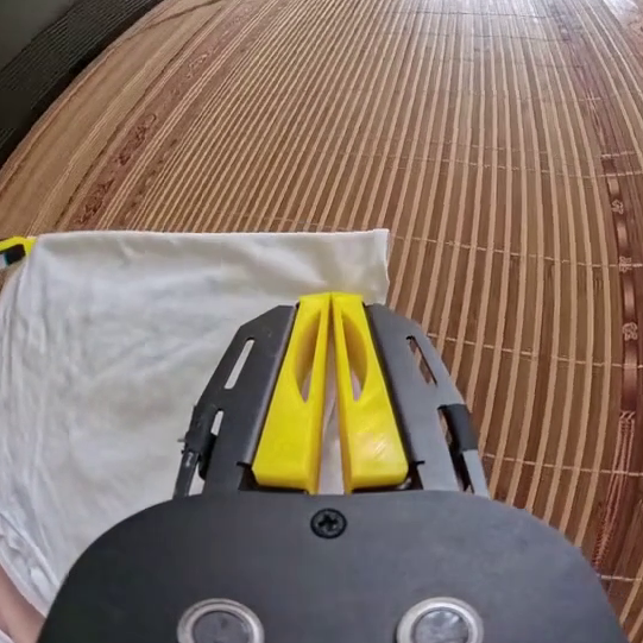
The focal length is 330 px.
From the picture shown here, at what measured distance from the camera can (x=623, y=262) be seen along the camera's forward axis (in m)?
0.184

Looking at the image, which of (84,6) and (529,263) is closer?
(529,263)

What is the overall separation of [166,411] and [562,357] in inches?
11.79

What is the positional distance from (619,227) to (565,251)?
0.056 metres

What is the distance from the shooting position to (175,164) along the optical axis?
39.0 centimetres

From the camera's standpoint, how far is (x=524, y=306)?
0.683 feet

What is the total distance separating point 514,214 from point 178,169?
392 mm

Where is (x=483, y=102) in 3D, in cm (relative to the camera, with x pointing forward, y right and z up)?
(26.9, 16.7, 21.8)

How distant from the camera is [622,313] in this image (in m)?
0.177

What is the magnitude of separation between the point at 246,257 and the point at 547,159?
0.285m

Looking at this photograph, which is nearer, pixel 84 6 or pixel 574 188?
pixel 574 188

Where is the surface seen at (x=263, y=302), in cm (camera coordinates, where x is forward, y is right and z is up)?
(27.0, -4.7, 1.5)

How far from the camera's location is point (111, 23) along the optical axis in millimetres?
1097

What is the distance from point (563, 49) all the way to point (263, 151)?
15.79 inches

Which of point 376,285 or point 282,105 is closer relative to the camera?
point 376,285

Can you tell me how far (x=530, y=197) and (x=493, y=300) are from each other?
98 mm

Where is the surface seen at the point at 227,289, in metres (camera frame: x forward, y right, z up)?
(0.286, -0.082, 0.027)

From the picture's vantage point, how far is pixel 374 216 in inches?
10.60

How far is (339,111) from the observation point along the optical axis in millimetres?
326

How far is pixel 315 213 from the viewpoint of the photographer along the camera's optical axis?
0.290 meters

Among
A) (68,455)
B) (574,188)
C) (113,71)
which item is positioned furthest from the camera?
(113,71)

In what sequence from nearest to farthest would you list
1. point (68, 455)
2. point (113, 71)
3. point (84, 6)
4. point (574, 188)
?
point (574, 188)
point (68, 455)
point (113, 71)
point (84, 6)

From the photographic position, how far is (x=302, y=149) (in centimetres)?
32.3
